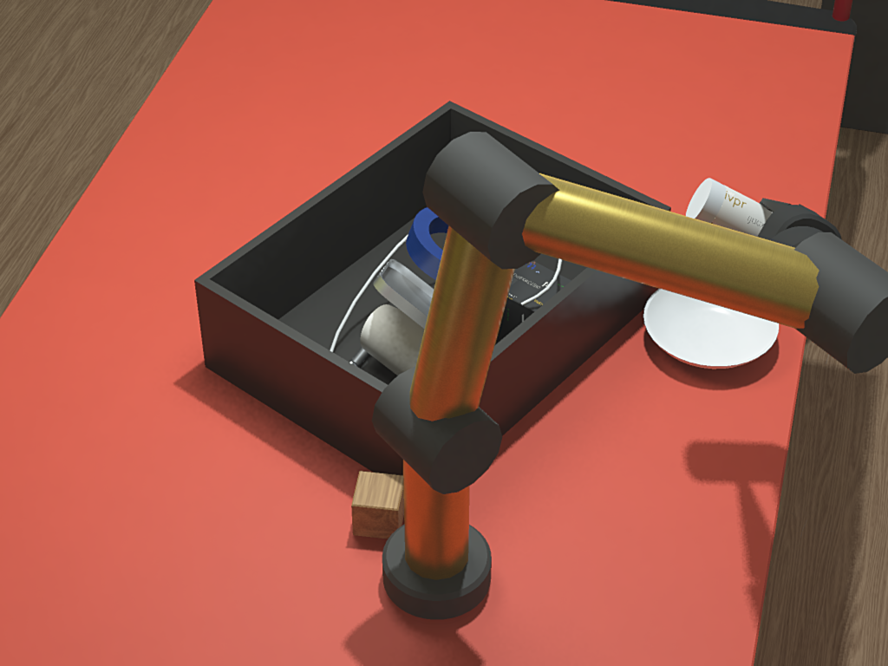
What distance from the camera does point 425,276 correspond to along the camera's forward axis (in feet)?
6.282

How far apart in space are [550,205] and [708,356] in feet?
1.825

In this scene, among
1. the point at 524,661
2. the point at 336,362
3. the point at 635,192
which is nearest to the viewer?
the point at 524,661

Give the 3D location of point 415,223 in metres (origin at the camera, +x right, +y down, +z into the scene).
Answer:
(-0.029, -0.112, 1.776)

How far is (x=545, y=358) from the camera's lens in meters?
1.738

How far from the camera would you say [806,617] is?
2531 millimetres

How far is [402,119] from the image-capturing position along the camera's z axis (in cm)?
213.5

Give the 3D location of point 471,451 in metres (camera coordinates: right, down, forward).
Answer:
(0.023, 0.098, 1.446)

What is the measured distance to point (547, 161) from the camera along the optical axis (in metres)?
1.889

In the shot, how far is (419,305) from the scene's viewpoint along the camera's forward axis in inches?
68.77

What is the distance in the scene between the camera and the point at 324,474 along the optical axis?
1.701m

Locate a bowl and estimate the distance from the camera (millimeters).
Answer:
(706, 331), 1848 millimeters

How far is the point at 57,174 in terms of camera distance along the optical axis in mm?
3300

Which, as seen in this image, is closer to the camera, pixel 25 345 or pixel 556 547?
pixel 556 547

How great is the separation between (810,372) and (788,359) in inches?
43.90

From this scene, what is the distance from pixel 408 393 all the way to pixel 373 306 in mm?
435

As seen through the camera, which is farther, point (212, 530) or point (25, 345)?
point (25, 345)

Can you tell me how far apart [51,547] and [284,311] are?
1.242 ft
